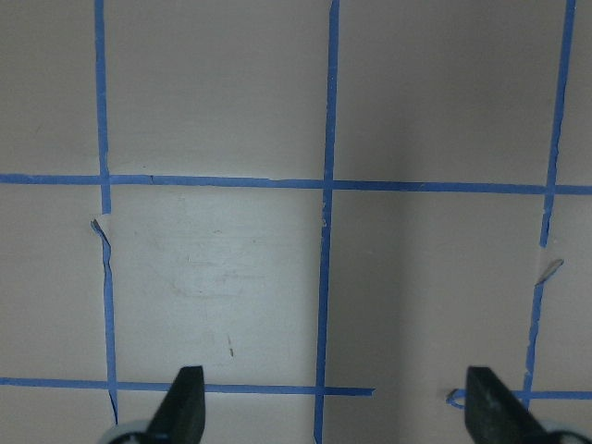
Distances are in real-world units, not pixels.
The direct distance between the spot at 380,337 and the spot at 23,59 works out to 48.9 cm.
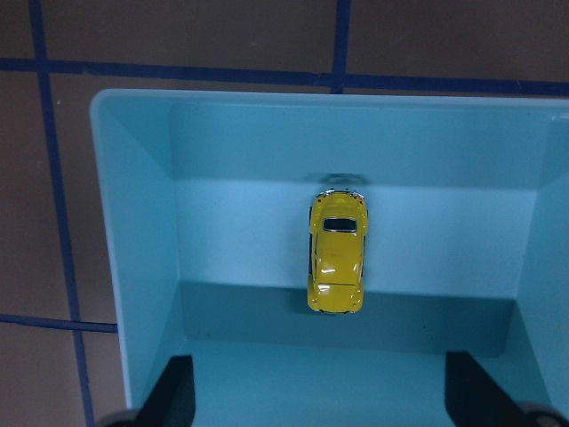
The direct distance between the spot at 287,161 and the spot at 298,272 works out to 10.0 cm.
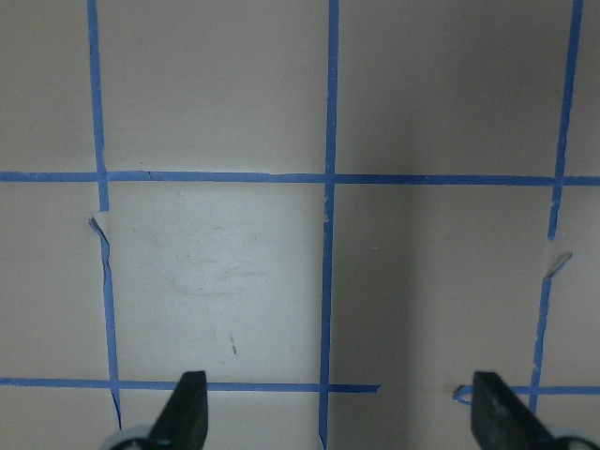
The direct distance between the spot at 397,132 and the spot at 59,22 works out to 36.1 cm.
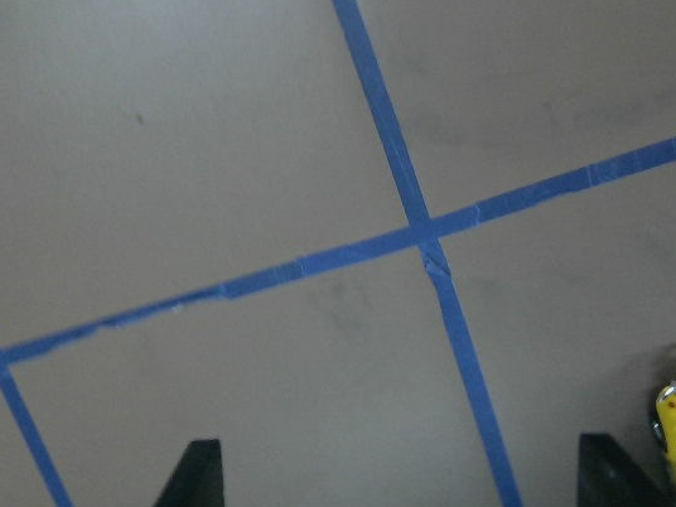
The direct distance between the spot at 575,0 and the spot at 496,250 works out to 11.2 cm.
